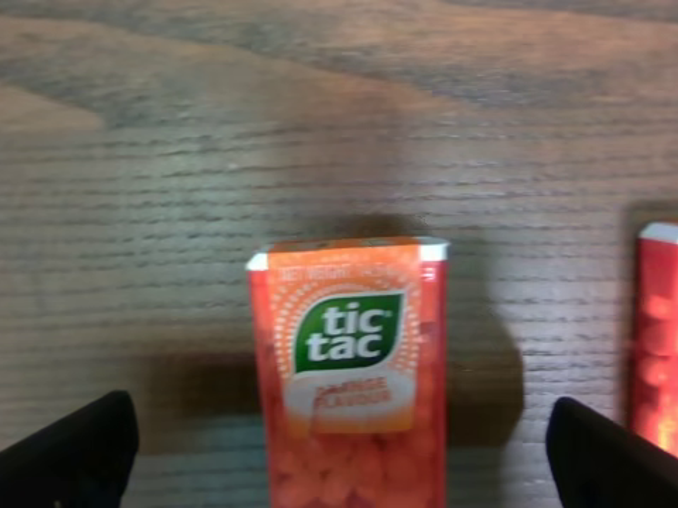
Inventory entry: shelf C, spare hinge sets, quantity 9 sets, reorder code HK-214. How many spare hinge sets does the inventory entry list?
9 sets

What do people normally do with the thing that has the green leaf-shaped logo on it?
It holds small sweets that people shake out and eat.

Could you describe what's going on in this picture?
A small orange-flavoured Tic Tac pack lies on a dark, wood-grained surface, with part of a similar reddish-orange pack at the right edge. Two dark, blurry gripper tips reach in from the lower left and lower right corners.

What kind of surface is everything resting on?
It is a brownish-grey surface with a wood-grain pattern.

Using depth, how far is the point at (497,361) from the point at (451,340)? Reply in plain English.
That's roughly 12 millimeters.

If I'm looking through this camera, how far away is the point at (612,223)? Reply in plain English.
Its depth is about 99 millimeters.

